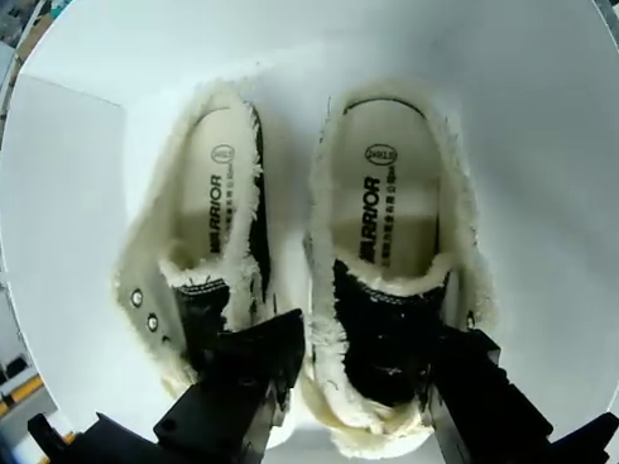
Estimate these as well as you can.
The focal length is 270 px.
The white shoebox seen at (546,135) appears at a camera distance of 14.9 cm.
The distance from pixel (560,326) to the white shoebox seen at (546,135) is 19.1 cm.
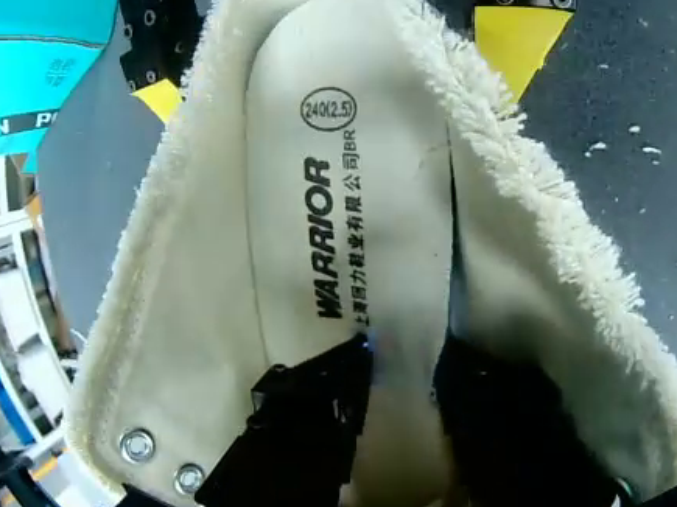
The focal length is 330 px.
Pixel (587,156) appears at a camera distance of 7.5 cm.
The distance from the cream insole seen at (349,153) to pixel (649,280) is 11.0 cm.
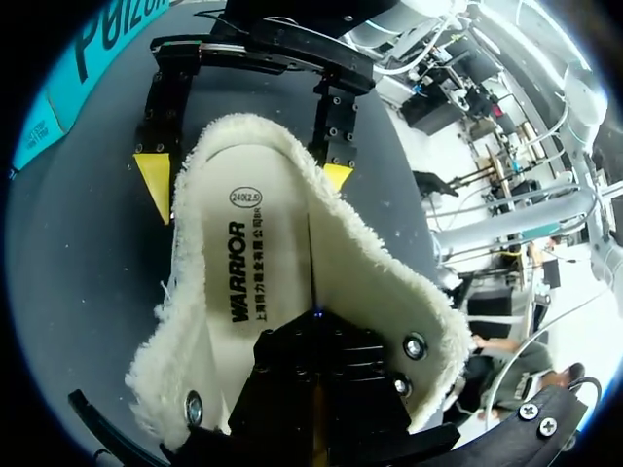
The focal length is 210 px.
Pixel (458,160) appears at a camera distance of 236.9 cm.
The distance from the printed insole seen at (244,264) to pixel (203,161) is 5.8 cm.
